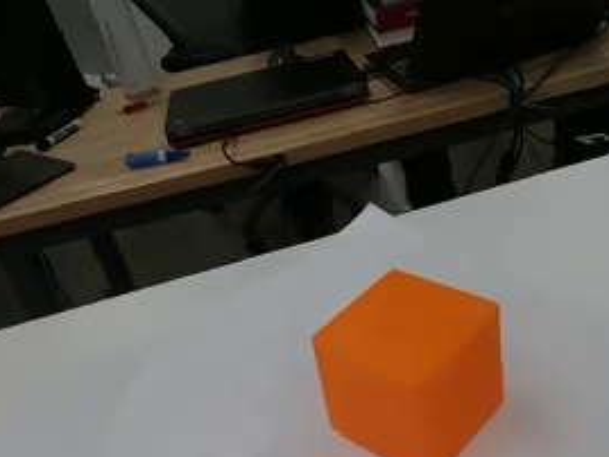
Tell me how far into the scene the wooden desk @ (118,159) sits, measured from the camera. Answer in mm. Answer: 1222 mm
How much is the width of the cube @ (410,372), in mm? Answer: 73 mm
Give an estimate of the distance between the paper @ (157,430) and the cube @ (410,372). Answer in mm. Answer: 129 mm
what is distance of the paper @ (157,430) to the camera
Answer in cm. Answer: 30 cm
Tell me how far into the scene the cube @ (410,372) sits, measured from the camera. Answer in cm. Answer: 23 cm
